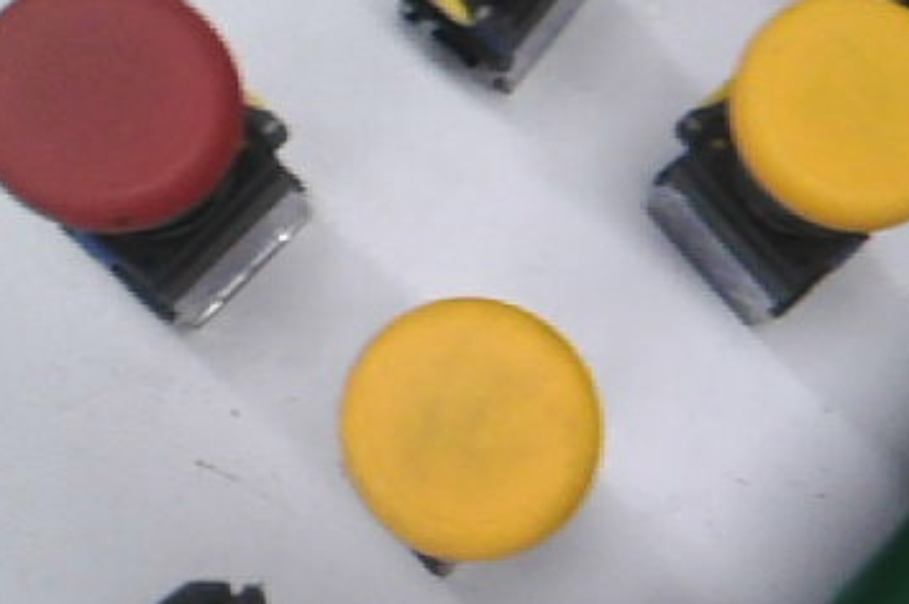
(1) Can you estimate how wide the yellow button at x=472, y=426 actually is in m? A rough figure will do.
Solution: 0.04 m
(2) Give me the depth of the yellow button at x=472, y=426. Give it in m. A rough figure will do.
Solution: 0.18 m
